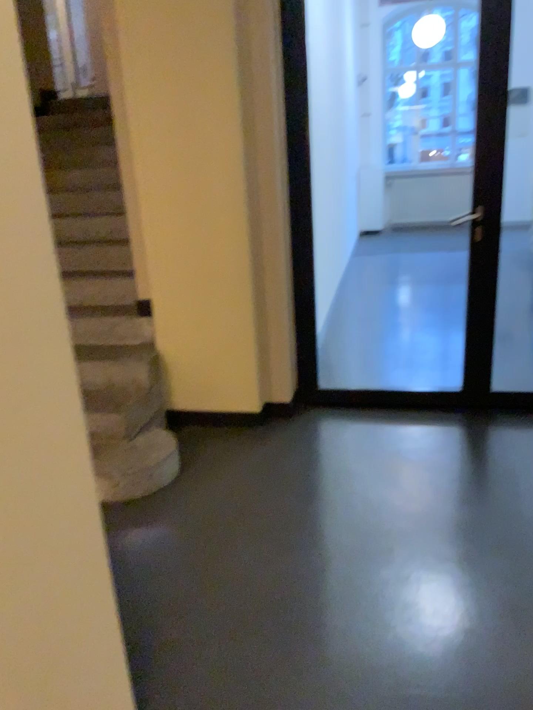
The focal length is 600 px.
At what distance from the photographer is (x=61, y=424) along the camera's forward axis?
1030mm

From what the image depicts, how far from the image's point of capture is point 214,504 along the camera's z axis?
258 centimetres

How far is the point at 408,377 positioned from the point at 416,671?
209 centimetres

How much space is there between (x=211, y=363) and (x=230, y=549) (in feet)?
3.80

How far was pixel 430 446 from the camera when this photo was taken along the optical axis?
2973mm

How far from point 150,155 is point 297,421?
1.61 m

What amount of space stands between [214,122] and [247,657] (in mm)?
2232

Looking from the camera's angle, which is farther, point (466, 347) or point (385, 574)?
point (466, 347)

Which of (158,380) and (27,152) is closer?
(27,152)

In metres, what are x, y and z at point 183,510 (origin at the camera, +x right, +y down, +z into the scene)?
(-0.35, 0.70, 2.55)

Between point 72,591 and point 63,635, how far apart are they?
0.08 metres

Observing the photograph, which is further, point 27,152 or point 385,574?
point 385,574

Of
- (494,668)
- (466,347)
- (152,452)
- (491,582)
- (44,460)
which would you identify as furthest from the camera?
(466,347)

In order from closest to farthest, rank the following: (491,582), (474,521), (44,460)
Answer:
(44,460), (491,582), (474,521)

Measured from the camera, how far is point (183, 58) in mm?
2727

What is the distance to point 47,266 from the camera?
99cm

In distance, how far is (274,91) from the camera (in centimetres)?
281

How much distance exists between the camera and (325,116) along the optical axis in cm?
306

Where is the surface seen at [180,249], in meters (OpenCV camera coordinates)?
(-0.43, -0.49, 3.00)

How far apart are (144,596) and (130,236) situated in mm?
1847

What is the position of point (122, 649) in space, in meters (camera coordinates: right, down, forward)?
(-0.42, 0.88, 1.73)

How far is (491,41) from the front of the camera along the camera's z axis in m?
2.76

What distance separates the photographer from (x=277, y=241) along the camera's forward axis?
3.09 m
